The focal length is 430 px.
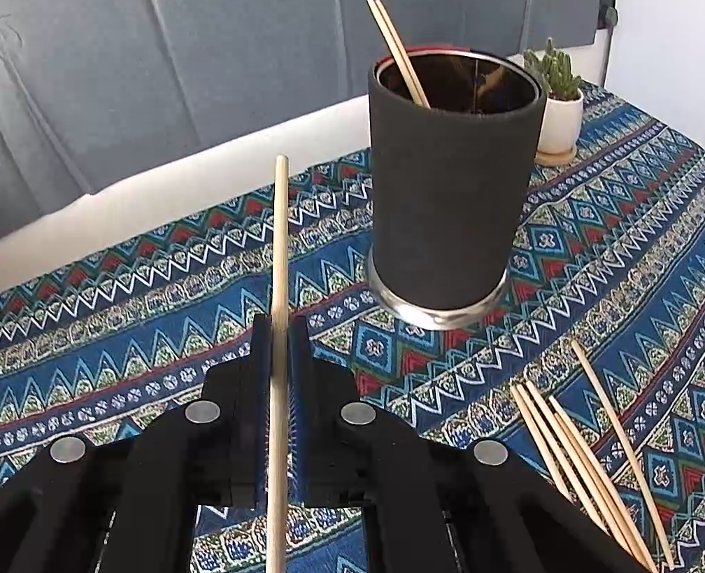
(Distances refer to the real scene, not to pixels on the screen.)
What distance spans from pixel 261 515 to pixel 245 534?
0.60 inches

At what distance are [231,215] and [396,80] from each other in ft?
0.707

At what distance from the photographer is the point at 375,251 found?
0.317 meters

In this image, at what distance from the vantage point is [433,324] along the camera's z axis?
309 mm

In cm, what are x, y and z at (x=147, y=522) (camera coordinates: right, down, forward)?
(-2.8, 3.6, 5.2)

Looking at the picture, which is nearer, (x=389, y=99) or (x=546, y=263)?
(x=389, y=99)

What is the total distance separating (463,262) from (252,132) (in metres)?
0.329

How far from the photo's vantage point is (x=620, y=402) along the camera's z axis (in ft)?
0.847

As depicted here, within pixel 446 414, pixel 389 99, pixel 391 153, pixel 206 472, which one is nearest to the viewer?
pixel 206 472

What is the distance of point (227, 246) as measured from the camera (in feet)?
1.199

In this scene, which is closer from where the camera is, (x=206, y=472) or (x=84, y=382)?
(x=206, y=472)

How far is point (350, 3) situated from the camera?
1.371ft

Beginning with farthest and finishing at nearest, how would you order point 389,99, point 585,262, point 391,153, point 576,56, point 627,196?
point 576,56
point 627,196
point 585,262
point 391,153
point 389,99

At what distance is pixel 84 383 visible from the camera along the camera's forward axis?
278 millimetres

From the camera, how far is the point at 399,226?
10.48 inches

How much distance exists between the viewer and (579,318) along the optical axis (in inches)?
12.01

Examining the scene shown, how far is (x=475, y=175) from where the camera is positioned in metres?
0.217

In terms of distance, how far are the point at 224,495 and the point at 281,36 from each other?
1.519 feet

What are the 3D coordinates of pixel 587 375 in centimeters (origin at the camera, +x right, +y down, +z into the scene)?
(17.1, 6.8, 27.4)

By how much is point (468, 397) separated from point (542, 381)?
56 millimetres

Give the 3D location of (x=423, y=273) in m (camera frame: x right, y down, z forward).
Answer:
(0.047, -0.008, 0.283)

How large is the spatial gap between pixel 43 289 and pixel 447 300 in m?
0.358

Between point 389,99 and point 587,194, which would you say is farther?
point 587,194
